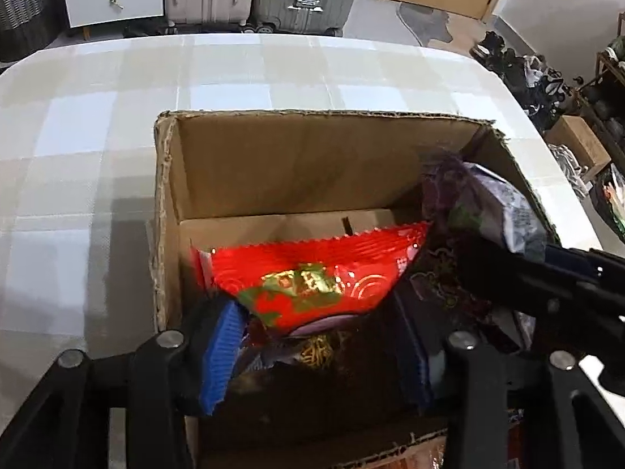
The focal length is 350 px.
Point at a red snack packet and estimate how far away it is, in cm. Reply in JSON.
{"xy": [316, 274], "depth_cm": 9.7}
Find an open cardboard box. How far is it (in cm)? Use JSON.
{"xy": [328, 117], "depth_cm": 19.7}
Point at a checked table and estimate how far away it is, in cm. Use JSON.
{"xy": [44, 167], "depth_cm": 25.6}
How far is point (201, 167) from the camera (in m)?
0.207
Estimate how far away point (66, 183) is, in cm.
25.4
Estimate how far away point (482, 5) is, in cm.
208.3
